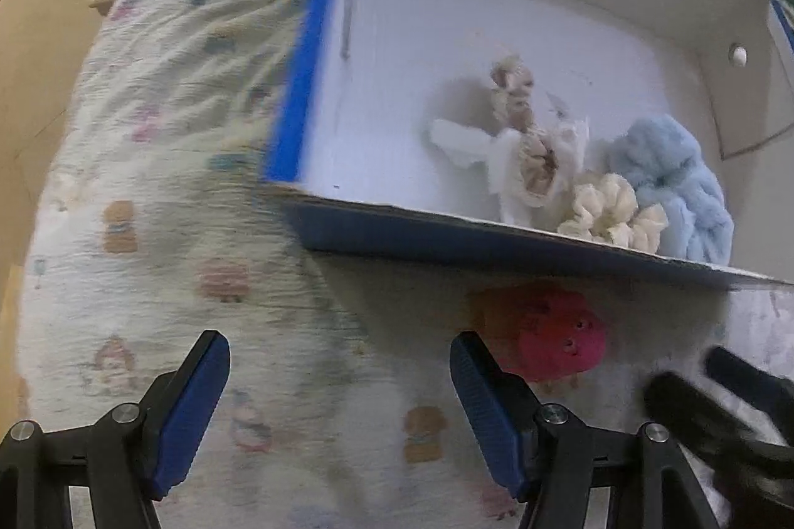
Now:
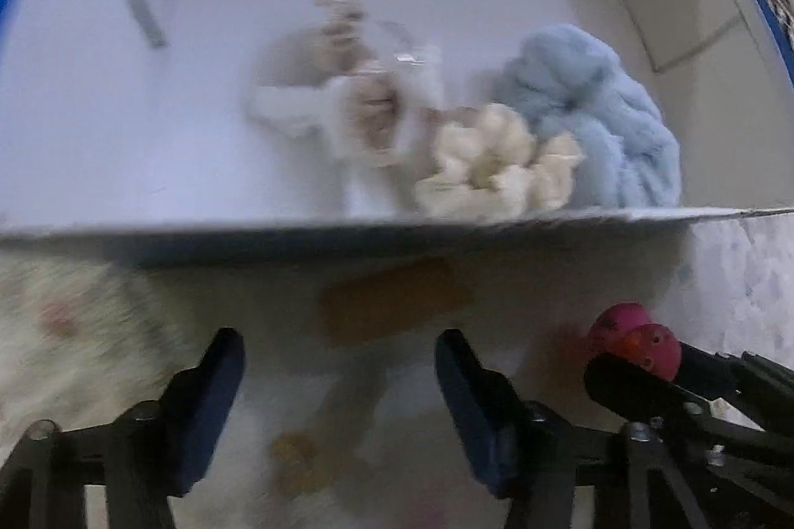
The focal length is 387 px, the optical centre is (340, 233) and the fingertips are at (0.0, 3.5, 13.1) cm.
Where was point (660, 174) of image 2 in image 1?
[717, 245]
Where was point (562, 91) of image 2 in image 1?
[656, 170]
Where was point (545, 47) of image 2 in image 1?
[651, 133]
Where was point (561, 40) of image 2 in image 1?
[663, 129]
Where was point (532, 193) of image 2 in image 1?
[632, 245]
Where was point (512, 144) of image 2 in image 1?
[623, 207]
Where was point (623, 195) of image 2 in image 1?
[689, 257]
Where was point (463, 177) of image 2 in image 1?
[590, 226]
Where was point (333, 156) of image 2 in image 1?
[493, 190]
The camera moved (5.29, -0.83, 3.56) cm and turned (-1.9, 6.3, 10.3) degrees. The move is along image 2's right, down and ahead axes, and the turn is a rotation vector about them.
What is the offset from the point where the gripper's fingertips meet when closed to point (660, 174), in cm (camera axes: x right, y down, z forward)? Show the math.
Match in image 1: (717, 245)
Lens distortion: too large to triangulate
Depth by eye ≈ 11.7 cm
Right of the camera ≈ 13.1 cm
Down from the camera ≈ -2.4 cm
From the fingertips = (right, down, depth) - fingertips = (13.1, -2.4, 11.7) - (0.0, 3.5, 13.1) = (13.1, -5.9, -1.4) cm
Is that point where the fingertips would close? no
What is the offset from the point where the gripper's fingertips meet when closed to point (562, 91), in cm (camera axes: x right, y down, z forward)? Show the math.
Match in image 1: (656, 170)
Lens distortion: too large to triangulate
Depth by eye ≈ 14.4 cm
Right of the camera ≈ 9.9 cm
Down from the camera ≈ -6.3 cm
From the fingertips = (right, down, depth) - fingertips = (9.9, -6.3, 14.4) - (0.0, 3.5, 13.1) = (9.9, -9.8, 1.3) cm
Is that point where the fingertips would close? no
